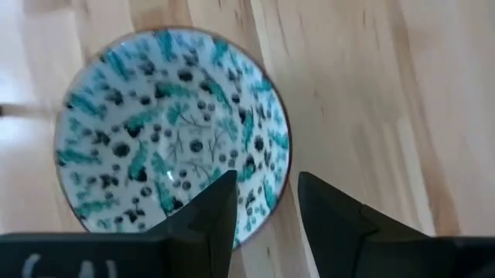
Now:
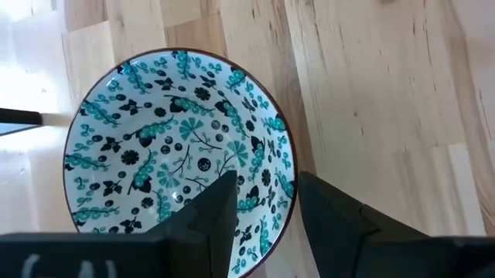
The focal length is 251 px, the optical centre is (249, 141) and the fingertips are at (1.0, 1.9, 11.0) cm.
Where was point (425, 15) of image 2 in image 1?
[373, 4]
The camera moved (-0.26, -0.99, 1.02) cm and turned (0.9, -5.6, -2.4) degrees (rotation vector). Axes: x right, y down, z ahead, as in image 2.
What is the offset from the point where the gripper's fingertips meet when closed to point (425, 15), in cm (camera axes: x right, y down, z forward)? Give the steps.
Same point in image 1: (373, 4)
Lens distortion: small
Corrected for the turn = (373, 4) rotated by (-0.9, 5.6, 2.4) degrees = (410, 8)
Disparity in x = 410 - 425 = -15 px
Pixels from centre = 410 - 249 = 161 px
Depth = (focal length · move right - pixels from centre · move ahead) / disparity = (251 · (-0.26) - 161 · 1.02) / (-15) = (-65.26 - 164.22) / (-15) = -229.48 / (-15) = 15.3 cm
Right of the camera = (x - centre x) · depth / focal length = (425 - 249) · 15.3 / 251 = 10.7 cm
Down from the camera = (y - centre y) · depth / focal length = (15 - 141) · 15.3 / 251 = -7.7 cm
From the fingertips = (right, down, depth) - fingertips = (10.7, -7.7, 15.3) - (1.0, 1.9, 11.0) = (9.7, -9.6, 4.3) cm
Is that point where the fingertips would close? no
